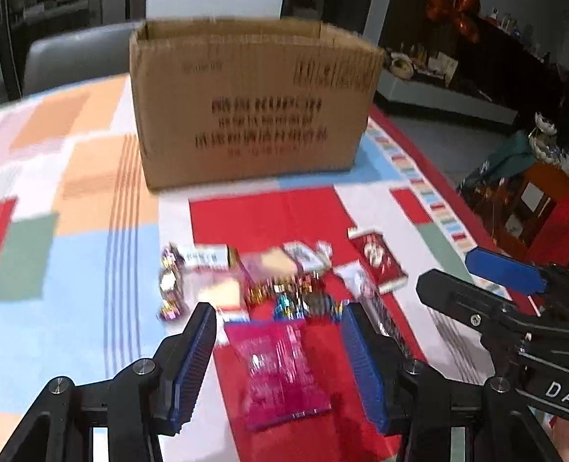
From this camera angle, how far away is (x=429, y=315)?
238 millimetres

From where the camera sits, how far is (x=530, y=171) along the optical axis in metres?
0.430

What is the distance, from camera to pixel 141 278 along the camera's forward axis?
22.2 centimetres

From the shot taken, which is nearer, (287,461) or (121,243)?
(287,461)

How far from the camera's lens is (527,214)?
480 mm

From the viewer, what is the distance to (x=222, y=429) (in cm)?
15.9

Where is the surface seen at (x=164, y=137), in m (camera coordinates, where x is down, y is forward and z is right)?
(-0.082, 0.243, -0.106)

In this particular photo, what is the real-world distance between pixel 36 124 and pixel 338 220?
499 mm

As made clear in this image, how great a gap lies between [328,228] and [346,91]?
135mm

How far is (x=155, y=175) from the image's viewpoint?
0.268m

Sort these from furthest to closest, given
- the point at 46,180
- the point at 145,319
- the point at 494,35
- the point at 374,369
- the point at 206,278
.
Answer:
the point at 494,35 → the point at 46,180 → the point at 206,278 → the point at 145,319 → the point at 374,369

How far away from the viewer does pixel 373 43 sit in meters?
2.104

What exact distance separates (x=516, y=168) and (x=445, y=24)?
7.686 feet

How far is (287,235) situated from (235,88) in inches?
5.44

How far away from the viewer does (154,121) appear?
22.8cm

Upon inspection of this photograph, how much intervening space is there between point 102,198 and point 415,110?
2642mm

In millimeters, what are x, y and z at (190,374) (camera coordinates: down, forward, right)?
(43, 81, -28)

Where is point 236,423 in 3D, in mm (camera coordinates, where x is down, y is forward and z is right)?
(122, 163, -30)

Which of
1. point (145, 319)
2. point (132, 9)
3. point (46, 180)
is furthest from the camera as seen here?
point (132, 9)

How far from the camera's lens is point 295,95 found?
0.833ft

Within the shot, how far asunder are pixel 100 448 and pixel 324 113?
33.3 cm

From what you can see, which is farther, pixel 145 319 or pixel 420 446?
pixel 145 319

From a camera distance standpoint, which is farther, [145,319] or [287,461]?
[145,319]
